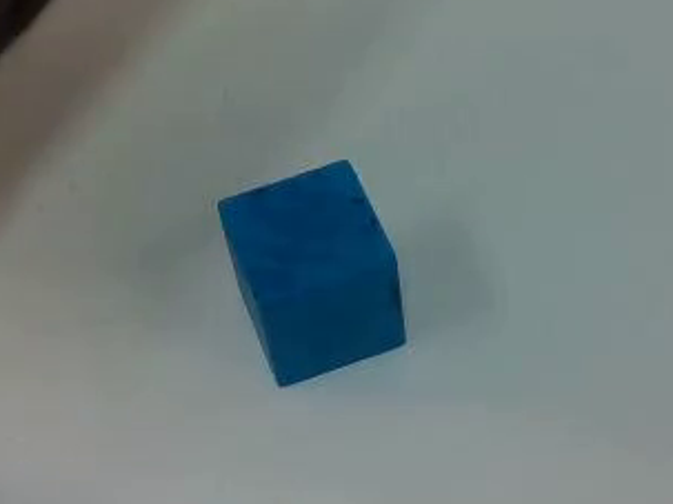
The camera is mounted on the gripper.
Distance of the spot at pixel <560, 23> relative to the spot at pixel <336, 300> in inches? -> 8.0 in or so.
How do the spot at pixel <243, 5> and the spot at pixel <489, 436> compare, which is closer to the camera? -> Closer: the spot at pixel <489, 436>
The spot at pixel <336, 300> or the spot at pixel <560, 23>: which one is nearer the camera? -> The spot at pixel <336, 300>, I think.
So how far is the spot at pixel <198, 236> from the spot at pixel <47, 365> in inches? -> I'd say 3.0 in.
The spot at pixel <198, 236>: more than 40 in from the lens or not? (Y/N) -> N
